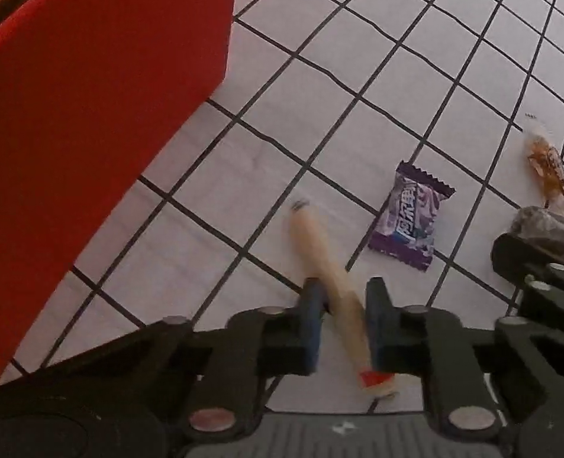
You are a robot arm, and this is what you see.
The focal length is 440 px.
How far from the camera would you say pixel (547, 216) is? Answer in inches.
6.9
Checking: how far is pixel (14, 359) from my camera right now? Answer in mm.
148
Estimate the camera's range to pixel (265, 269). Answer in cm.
17.4
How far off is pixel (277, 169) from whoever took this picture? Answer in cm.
18.7
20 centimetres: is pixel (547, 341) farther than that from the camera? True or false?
False
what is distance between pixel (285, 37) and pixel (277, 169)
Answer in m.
0.074
